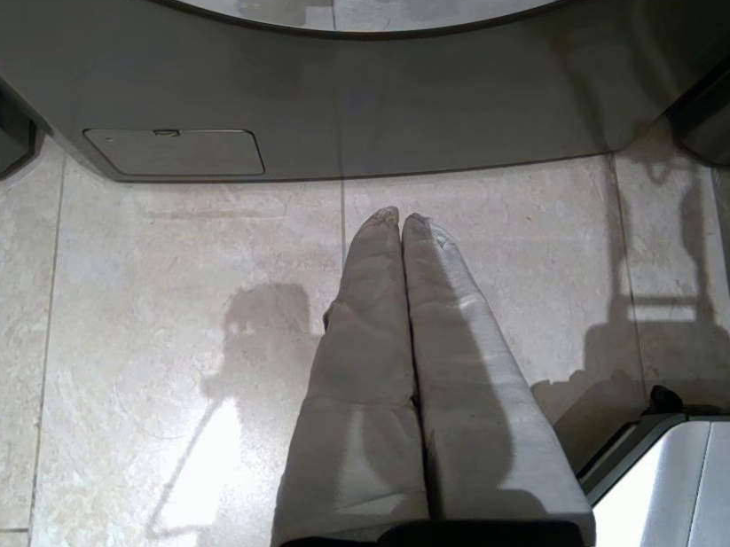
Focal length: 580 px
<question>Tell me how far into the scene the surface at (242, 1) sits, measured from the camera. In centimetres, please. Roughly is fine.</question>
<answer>Roughly 36 centimetres from the viewpoint.</answer>
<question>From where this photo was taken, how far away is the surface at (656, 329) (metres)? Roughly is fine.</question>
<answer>Looks like 0.68 metres.</answer>
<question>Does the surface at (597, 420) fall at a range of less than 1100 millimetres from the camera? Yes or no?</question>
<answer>yes</answer>
